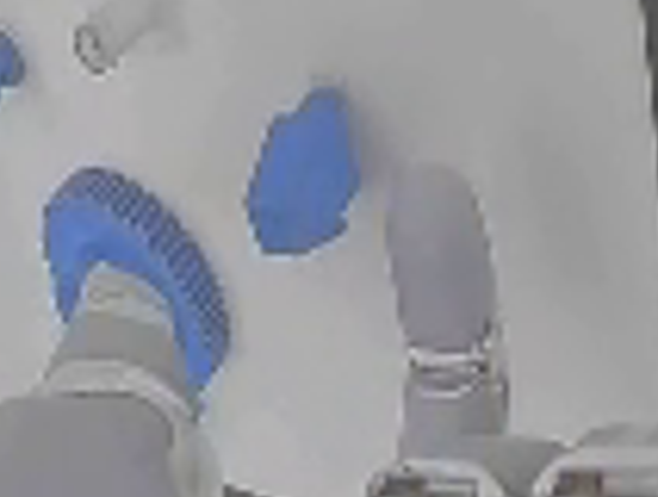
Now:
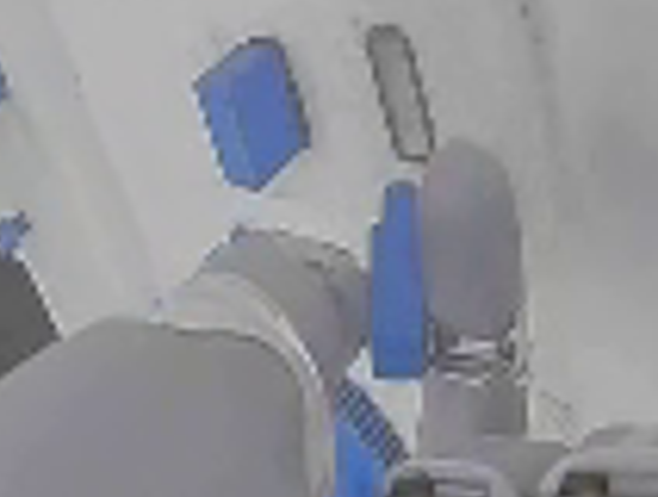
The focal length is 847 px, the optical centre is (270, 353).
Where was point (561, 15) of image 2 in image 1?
out of view
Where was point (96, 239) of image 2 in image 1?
out of view
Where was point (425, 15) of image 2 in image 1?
out of view
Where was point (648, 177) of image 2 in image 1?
out of view
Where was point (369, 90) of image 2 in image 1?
out of view
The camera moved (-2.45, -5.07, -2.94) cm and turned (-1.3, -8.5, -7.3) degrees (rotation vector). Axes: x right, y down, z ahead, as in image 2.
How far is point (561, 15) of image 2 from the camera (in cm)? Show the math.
Same point in image 1: out of view, so can't triangulate
Depth by eye: about 12.6 cm
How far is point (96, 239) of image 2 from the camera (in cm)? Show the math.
Same point in image 1: out of view, so can't triangulate
Depth by eye: about 30.2 cm
